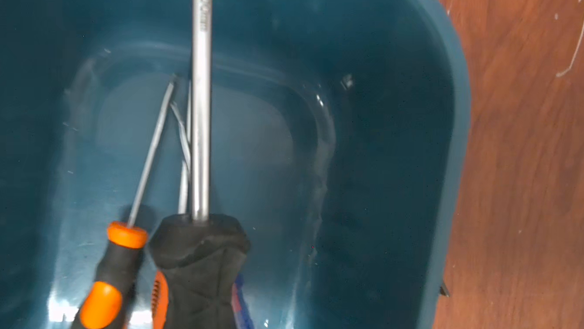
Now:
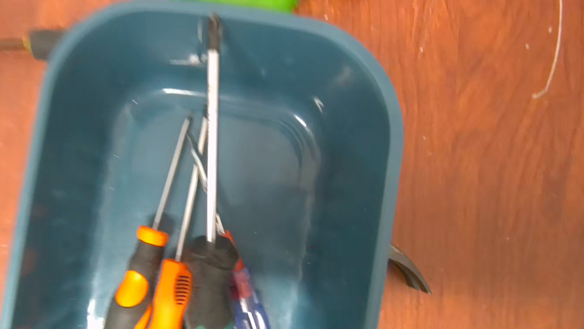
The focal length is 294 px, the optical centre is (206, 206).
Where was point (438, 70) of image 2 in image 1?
[464, 39]
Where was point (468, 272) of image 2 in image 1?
[479, 268]
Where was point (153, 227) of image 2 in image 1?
[128, 224]
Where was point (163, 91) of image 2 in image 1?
[139, 44]
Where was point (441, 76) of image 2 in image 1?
[467, 45]
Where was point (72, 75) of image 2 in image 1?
[3, 3]
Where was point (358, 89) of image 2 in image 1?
[408, 46]
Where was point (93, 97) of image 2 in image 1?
[39, 43]
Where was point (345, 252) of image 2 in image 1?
[372, 258]
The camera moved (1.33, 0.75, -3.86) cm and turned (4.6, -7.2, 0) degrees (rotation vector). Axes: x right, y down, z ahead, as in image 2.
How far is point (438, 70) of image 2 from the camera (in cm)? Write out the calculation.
Same point in image 1: (464, 39)
Lens distortion: small, but non-square pixels can throw off triangulation
Depth ≈ 18.8 cm
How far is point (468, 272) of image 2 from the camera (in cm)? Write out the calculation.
Same point in image 1: (479, 268)
Lens distortion: small
With the camera's turn undone = (479, 268) rotated by (-4.6, 7.2, 0) degrees = (565, 304)
Parallax in x = 565 - 468 = 97 px
Pixels from centre = 565 - 206 = 359 px
Depth = (focal length * move right - pixels from centre * move ahead) / parallax = (294 * 1.33 - 359 * (-3.86)) / 97 = (391.02 - (-1385.74)) / 97 = 1776.76 / 97 = 18.3 cm
